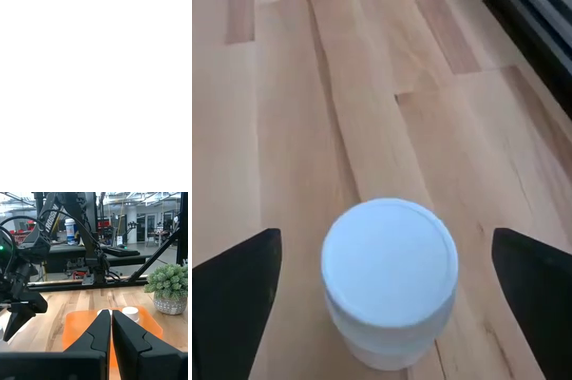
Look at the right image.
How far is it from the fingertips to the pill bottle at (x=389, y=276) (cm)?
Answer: 2.5 centimeters
